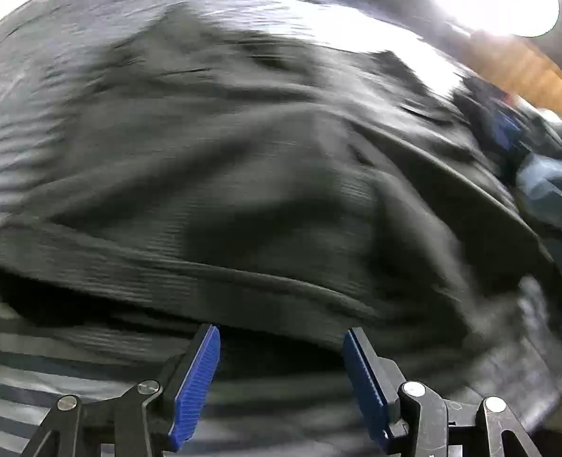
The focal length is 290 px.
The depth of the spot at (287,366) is 6 inches.
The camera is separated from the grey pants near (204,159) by 7 inches.
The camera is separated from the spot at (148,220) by 6 inches.
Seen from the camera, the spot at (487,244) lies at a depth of 9 inches.
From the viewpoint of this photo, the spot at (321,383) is 6 inches away.
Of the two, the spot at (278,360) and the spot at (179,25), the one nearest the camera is the spot at (278,360).
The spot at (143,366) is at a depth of 5 inches.
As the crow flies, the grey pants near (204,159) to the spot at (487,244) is 10 inches.
